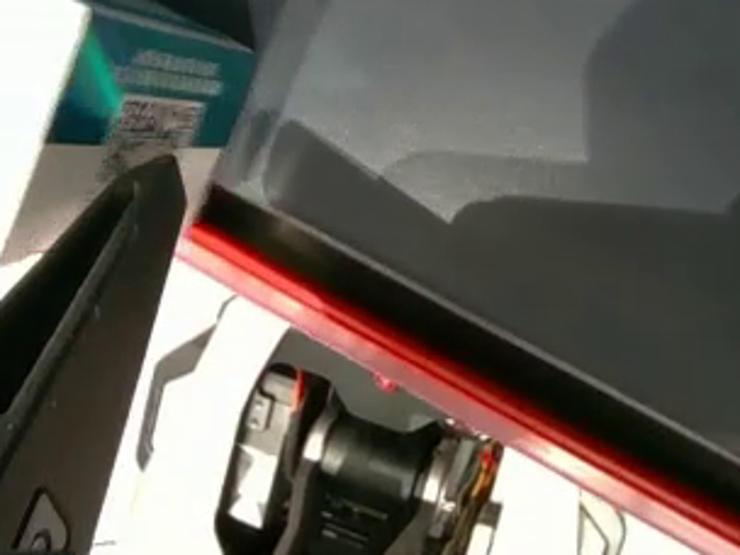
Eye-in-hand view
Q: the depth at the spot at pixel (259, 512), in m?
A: 1.013
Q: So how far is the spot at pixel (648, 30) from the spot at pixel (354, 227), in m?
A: 0.067
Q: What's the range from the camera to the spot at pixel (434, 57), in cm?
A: 15.0
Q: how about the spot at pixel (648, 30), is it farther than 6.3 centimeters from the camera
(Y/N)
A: Y
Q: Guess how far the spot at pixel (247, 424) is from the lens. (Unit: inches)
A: 39.3
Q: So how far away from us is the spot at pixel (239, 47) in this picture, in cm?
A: 14.5
